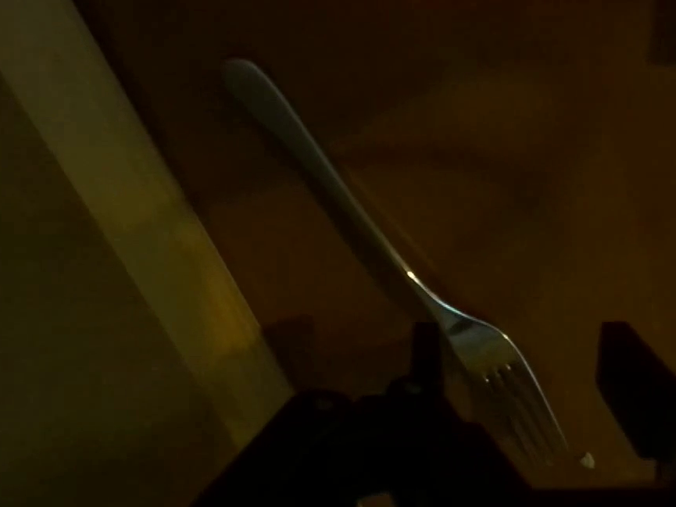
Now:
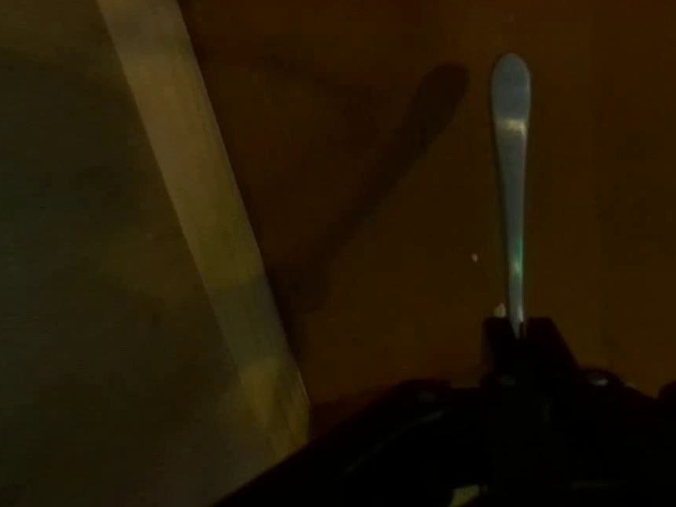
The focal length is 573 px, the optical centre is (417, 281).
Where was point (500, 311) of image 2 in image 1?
[587, 458]
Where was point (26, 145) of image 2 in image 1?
[73, 444]
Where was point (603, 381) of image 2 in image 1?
on the gripper
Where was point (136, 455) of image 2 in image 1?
out of view
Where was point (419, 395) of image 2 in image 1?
on the gripper
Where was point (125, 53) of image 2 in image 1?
[157, 299]
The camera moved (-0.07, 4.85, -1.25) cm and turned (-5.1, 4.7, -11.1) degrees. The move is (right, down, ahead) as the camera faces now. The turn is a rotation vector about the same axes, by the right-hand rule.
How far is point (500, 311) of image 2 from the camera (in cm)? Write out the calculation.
In image 1: (587, 458)
Lens distortion: small
Without the rotation = (587, 458) rotated by (5.1, -4.7, 11.1) degrees = (503, 425)
Disparity in y = 425 - 311 = 114 px
Pixels from centre = 425 - 281 = 144 px
Depth = (focal length * move down - pixels from centre * move ahead) / disparity = (573 * 4.85 - 144 * (-1.25)) / 114 = (2779.05 - (-180)) / 114 = 2959.05 / 114 = 26.0 cm
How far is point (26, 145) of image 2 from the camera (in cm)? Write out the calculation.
In image 1: (73, 444)
Lens distortion: small
Without the rotation = (73, 444) rotated by (5.1, -4.7, 11.1) degrees = (-9, 322)
Disparity in y = 322 - 145 = 177 px
Pixels from centre = 322 - 281 = 41 px
Depth = (focal length * move down - pixels from centre * move ahead) / disparity = (573 * 4.85 - 41 * (-1.25)) / 177 = (2779.05 - (-51.25)) / 177 = 2830.3 / 177 = 16.0 cm
